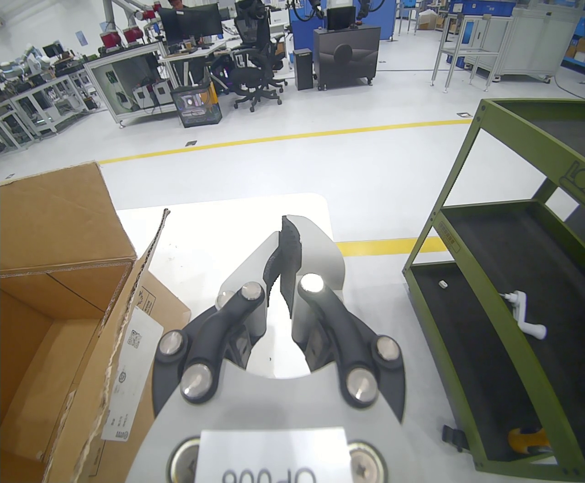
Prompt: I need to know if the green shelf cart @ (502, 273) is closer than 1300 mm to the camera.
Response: yes

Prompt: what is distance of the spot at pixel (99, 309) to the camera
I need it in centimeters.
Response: Maybe 37.6 cm.

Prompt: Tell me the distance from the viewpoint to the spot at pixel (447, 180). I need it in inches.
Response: Somewhere near 24.2 in.

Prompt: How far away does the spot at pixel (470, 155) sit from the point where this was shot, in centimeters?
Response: The camera is 165.3 cm from the spot at pixel (470, 155).

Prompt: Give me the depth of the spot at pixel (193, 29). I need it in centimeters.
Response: I'd estimate 262.8 cm.

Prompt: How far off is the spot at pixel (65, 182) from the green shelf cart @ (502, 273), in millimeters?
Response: Looks like 908 mm.

